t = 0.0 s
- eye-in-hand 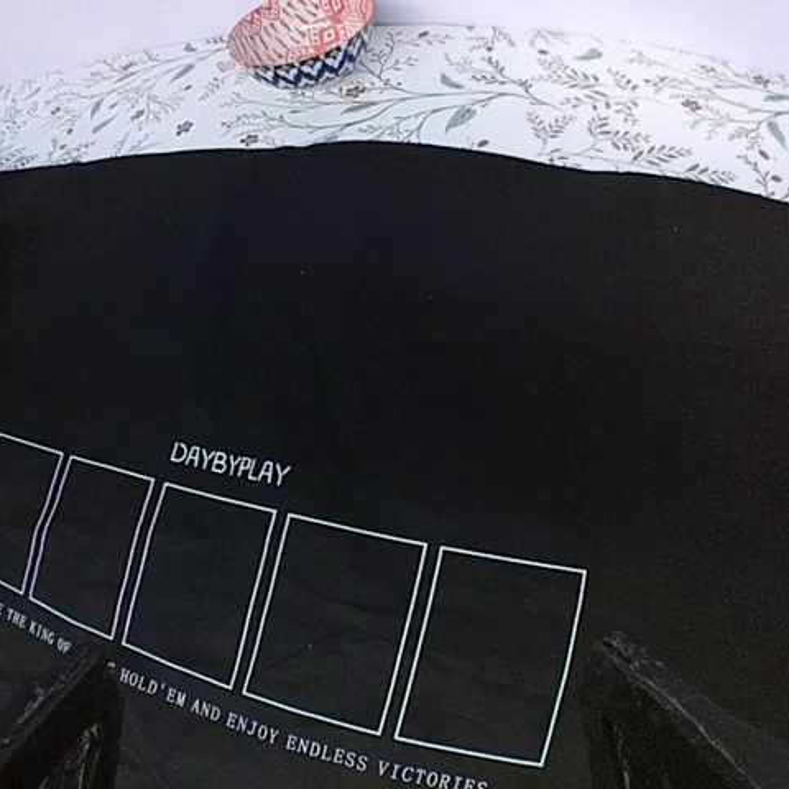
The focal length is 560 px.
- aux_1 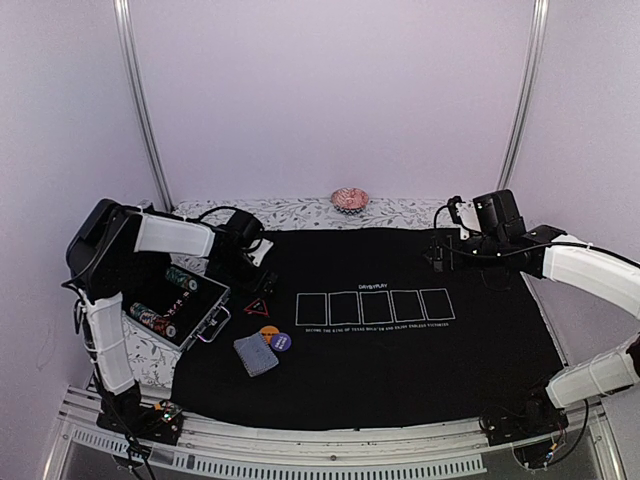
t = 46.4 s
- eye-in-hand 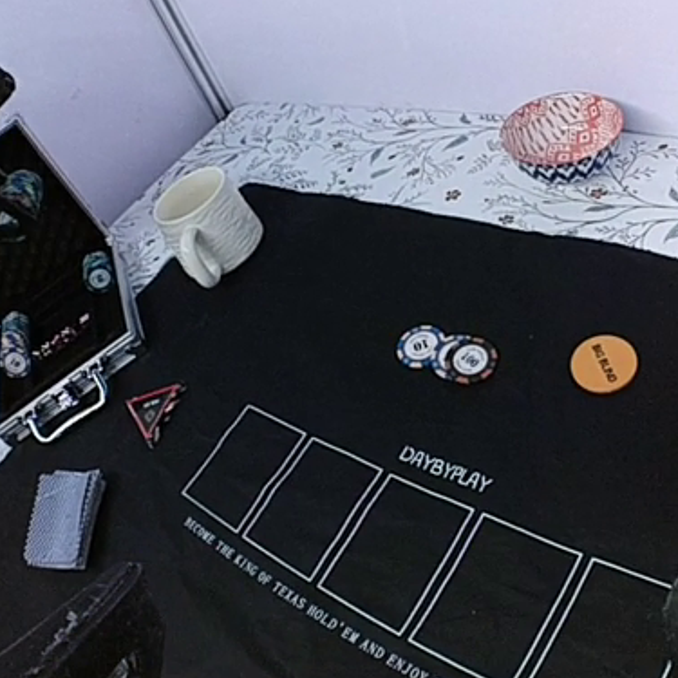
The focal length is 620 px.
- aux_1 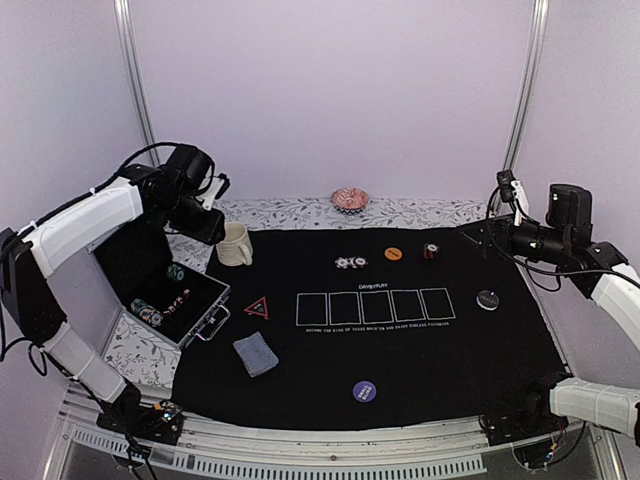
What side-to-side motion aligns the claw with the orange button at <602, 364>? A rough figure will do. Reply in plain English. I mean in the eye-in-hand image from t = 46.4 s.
The sideways correction needed to align the end effector with the orange button at <602, 364> is 14 cm to the right.

